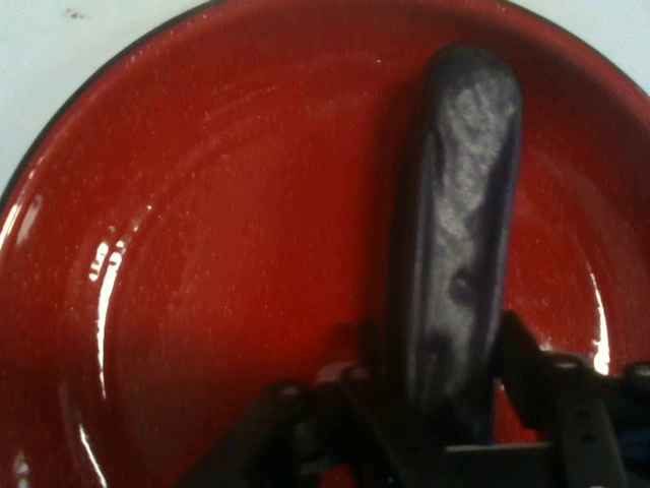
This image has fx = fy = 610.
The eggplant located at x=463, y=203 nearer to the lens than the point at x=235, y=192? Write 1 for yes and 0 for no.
1

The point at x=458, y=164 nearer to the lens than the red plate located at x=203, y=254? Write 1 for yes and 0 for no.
1

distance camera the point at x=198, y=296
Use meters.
0.216 m

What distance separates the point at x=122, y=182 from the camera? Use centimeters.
21.0 cm

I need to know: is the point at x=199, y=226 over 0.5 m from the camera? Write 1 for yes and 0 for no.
0

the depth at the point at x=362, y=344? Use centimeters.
21.6 cm

